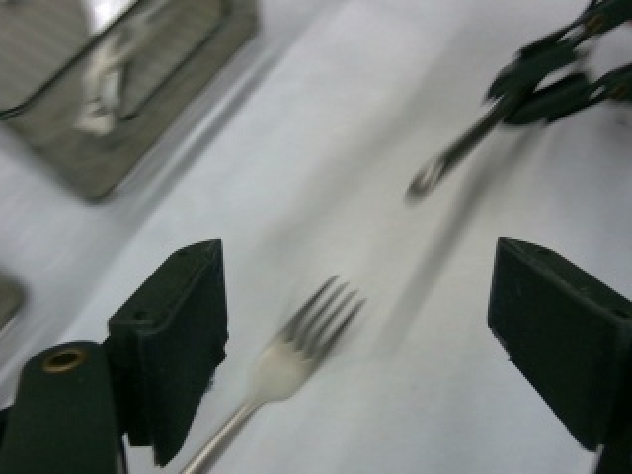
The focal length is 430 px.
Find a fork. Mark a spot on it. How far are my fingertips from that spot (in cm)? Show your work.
Where the fingertips would meet: at (362, 265), depth ≈ 11.4 cm
Fork: at (295, 352), depth ≈ 19.9 cm
Forward = object depth - fingertip depth = 19.9 - 11.4 = 8.5 cm
Right of the fingertips ≈ -2.4 cm
Down from the fingertips ≈ 4.6 cm
Straight-line distance = √(forward² + right² + down²) = √(8.5² + (-2.4)² + 4.6²) = 10.0 cm
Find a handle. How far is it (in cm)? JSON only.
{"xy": [216, 445], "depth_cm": 18.3}
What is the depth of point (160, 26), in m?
0.18
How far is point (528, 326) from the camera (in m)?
0.09
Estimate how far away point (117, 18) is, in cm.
15.9
